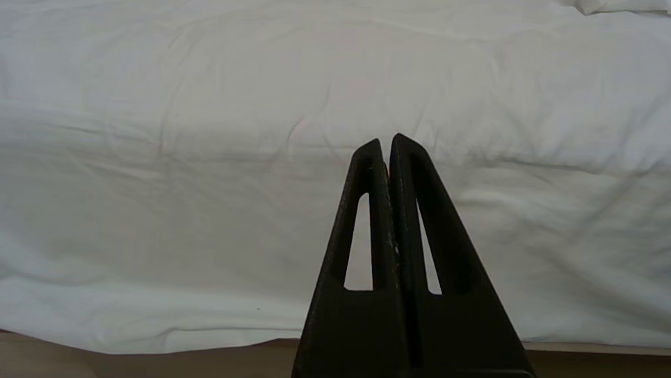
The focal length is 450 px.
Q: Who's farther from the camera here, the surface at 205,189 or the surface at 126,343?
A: surface at 126,343
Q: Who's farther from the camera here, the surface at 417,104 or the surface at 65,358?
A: surface at 65,358
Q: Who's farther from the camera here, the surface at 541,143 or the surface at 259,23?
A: surface at 259,23
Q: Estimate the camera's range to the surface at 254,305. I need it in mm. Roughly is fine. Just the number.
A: 491
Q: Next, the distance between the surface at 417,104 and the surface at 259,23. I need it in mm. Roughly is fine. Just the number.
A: 193
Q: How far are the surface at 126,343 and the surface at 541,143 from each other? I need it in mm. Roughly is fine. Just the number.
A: 449
